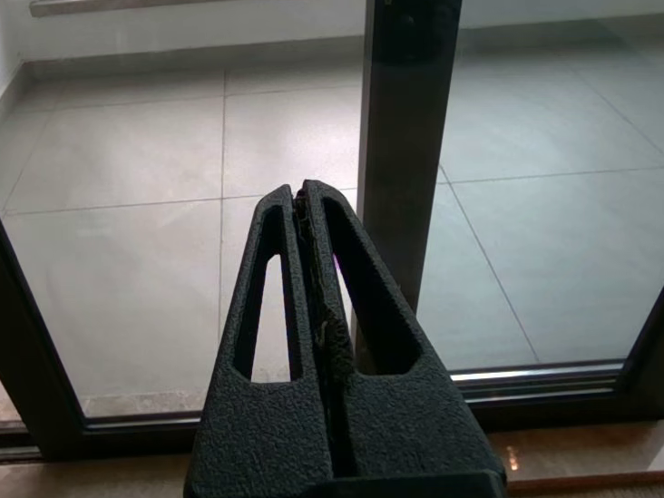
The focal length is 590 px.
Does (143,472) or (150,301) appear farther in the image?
(150,301)

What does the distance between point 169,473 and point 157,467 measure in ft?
0.078

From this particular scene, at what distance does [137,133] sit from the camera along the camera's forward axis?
177.4cm

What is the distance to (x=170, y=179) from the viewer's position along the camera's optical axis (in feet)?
5.280

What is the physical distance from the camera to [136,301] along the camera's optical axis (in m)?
1.278

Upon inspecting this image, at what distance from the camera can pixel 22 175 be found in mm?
1604

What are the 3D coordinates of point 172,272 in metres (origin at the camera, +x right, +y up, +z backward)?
(-0.380, -0.058, -1.349)

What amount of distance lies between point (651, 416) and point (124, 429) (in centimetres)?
89.5

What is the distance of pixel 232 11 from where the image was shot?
202.1 cm

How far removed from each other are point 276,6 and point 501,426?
62.87 inches

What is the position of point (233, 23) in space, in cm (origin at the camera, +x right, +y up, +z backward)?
(-35.8, 81.3, -204.1)

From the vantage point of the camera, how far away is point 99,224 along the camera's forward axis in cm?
146.5

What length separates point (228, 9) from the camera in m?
2.017

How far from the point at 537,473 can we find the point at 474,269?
393mm

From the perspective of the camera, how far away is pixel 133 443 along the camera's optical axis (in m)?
0.936

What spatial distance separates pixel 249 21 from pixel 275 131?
0.569 meters

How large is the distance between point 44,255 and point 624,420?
1275 mm

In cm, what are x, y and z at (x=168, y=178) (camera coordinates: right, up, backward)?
(-47.1, 20.0, -161.7)

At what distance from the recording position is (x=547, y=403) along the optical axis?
1.027 metres
